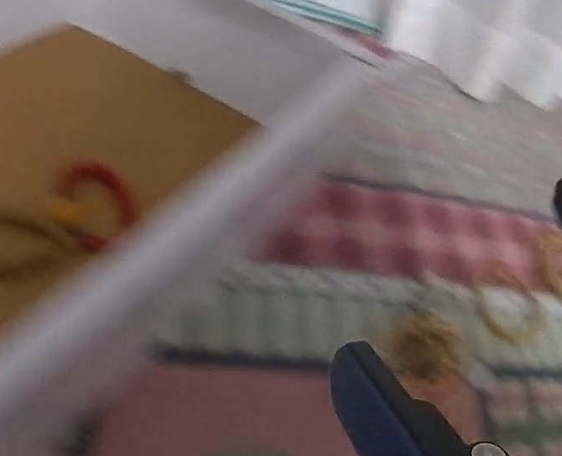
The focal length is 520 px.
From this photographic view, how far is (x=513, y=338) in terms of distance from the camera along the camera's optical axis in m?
0.37

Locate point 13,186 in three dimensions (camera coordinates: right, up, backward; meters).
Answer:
(-0.181, 0.028, -0.319)

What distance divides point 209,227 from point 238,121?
227mm

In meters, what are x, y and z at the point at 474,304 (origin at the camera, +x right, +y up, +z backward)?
(0.151, -0.057, -0.375)

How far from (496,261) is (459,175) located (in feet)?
0.33

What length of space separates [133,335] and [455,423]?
213 mm

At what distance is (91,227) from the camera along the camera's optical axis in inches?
12.48

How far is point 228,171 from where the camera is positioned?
24.4cm

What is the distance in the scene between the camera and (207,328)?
29.9cm

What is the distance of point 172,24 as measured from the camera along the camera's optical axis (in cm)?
42.2

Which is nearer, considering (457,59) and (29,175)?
(29,175)

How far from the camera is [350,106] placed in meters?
0.36

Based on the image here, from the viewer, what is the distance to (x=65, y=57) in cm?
43.2

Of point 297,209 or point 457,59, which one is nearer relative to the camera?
point 297,209

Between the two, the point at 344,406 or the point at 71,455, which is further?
the point at 71,455

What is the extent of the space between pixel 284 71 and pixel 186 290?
21.3 centimetres

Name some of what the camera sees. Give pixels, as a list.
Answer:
- tan bead bracelet [1,245]
- red bead bracelet [97,191]

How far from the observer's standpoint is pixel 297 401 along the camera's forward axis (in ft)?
0.94
